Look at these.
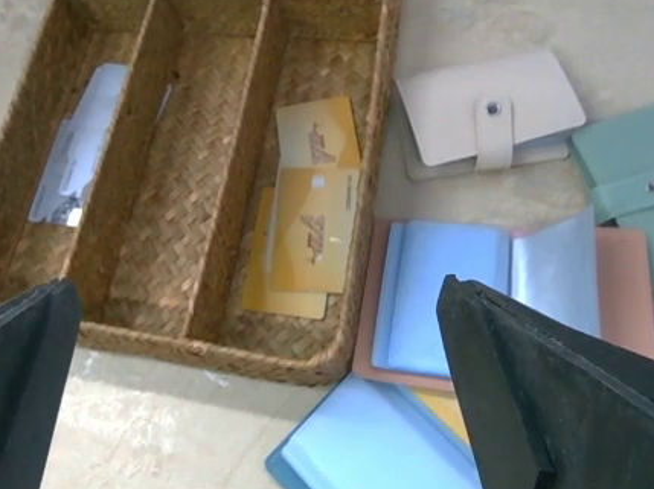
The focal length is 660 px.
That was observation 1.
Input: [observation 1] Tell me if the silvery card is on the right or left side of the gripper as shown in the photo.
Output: left
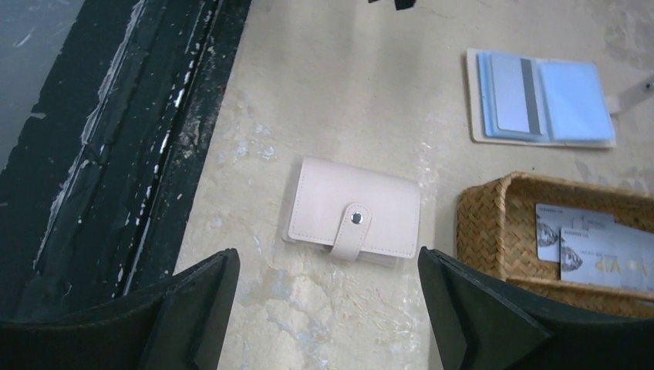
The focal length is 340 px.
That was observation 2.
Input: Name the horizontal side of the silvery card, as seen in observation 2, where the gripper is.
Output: left
